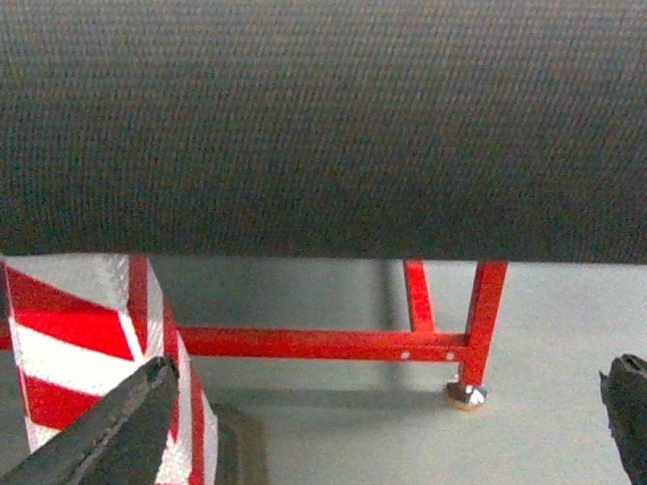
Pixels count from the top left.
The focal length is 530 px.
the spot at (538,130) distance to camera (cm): 11.8
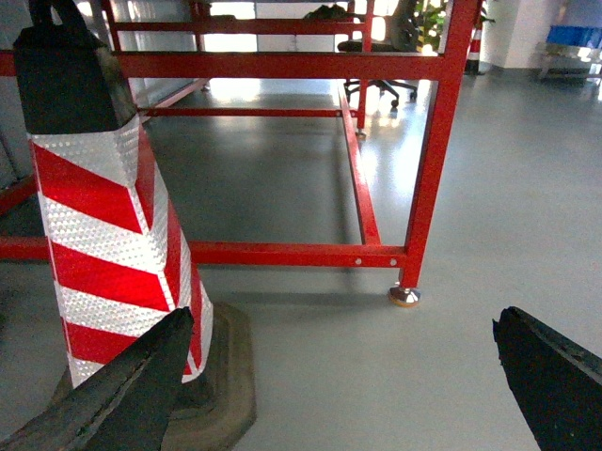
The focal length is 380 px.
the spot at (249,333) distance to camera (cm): 80.9
